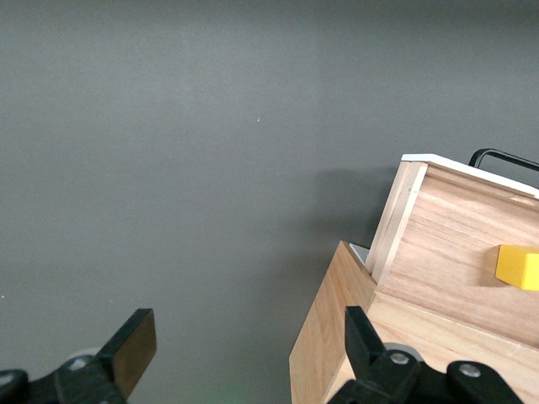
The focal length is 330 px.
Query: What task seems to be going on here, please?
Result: Possibly moving a block into or out of a drawer.
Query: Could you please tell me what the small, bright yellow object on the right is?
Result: It is a yellow block.
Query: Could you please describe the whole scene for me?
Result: A light wooden unit with an open drawer sits on the right side of a plain grey surface, and a yellow block is inside the drawer. The drawer has a white front edge and a black handle. Two dark gripper fingers reach in from the bottom of the view.
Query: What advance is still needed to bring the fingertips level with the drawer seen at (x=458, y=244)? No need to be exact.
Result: around 28 cm
